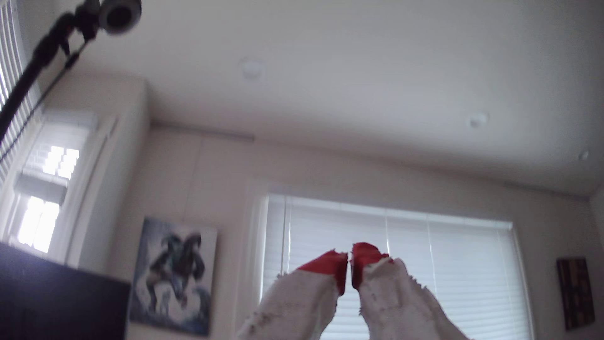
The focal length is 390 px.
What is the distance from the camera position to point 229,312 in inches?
48.46

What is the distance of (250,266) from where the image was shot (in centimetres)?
135.7
